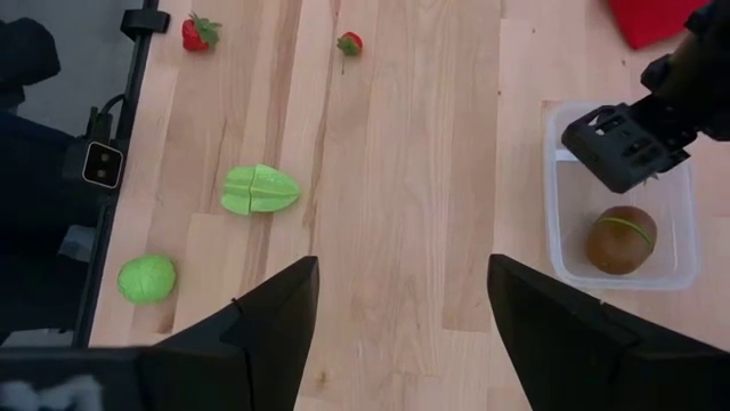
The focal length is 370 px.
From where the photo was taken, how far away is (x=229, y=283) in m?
0.39

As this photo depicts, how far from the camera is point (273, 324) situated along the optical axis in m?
0.07

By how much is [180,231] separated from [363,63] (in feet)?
0.91

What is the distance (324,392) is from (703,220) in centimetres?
41.4

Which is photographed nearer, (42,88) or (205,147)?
(205,147)

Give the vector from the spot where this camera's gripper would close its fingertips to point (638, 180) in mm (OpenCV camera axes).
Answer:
(157, -35, 114)

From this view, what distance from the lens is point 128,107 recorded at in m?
0.44

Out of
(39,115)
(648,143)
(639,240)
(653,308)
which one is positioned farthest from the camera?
(39,115)

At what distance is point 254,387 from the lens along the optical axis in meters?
0.06

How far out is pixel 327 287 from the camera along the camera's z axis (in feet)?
1.26

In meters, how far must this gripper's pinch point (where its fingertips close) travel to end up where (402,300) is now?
0.28

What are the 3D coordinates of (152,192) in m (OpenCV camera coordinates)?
(-0.241, -0.018, 0.417)

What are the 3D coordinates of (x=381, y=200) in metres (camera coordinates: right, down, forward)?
(0.018, -0.008, 0.394)

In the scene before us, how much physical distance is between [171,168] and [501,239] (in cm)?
37.1

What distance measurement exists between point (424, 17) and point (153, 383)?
466mm

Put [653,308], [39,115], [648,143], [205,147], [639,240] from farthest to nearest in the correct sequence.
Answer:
[39,115]
[205,147]
[653,308]
[639,240]
[648,143]

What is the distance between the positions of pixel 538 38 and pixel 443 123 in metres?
0.15

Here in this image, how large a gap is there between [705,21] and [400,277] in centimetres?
29.1

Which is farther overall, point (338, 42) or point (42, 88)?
point (42, 88)

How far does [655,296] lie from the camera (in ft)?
1.17

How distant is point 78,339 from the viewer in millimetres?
395

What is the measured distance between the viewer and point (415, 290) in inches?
14.81

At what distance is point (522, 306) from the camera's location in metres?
0.09

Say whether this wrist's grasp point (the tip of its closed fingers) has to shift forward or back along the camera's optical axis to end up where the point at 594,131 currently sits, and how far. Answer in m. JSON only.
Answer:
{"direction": "forward", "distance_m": 0.125}

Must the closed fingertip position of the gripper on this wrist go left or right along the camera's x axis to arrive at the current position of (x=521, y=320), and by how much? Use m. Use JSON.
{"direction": "right", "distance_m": 0.026}

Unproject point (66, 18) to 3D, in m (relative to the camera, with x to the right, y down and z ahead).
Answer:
(-1.182, -0.750, 1.451)

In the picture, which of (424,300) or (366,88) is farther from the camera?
(366,88)
